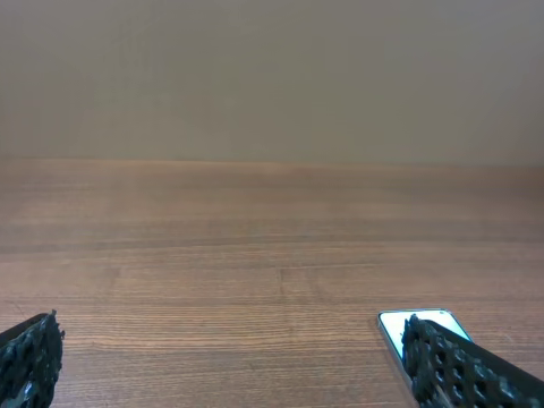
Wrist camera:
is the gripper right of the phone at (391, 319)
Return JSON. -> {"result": false}
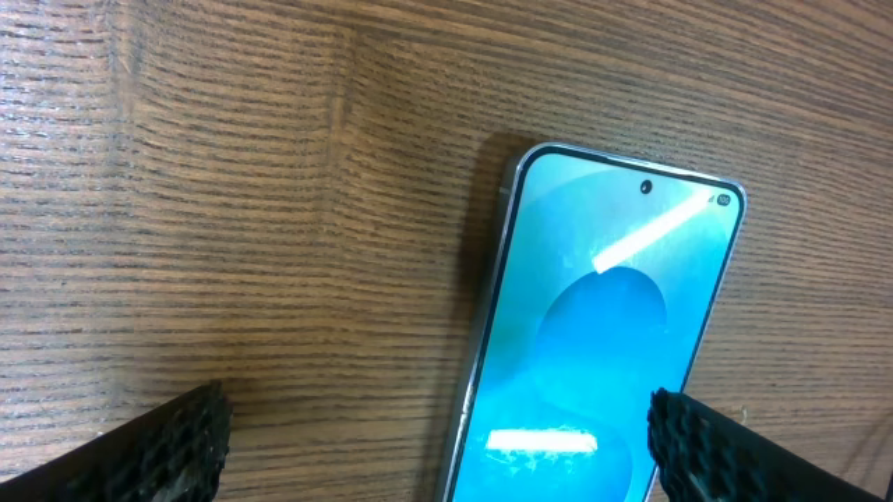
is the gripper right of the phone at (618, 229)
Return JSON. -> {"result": false}
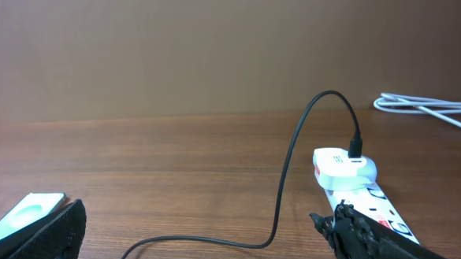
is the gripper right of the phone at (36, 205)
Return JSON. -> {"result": true}
